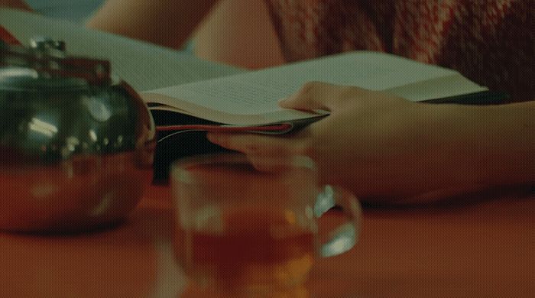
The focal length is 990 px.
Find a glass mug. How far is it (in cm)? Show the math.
Position in the image: (254, 221)
Opposite edges: (175, 218), (358, 227)
Size in the image = √((358 - 175)² + (227 - 218)²) = 183 px
Physical size ≈ 10.0 cm
Depth = focal length · physical size / size in the image = 990 · 10.0 / 183 = 54.1 cm
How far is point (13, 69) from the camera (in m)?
0.632
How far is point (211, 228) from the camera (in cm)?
53.8
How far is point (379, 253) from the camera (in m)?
0.617
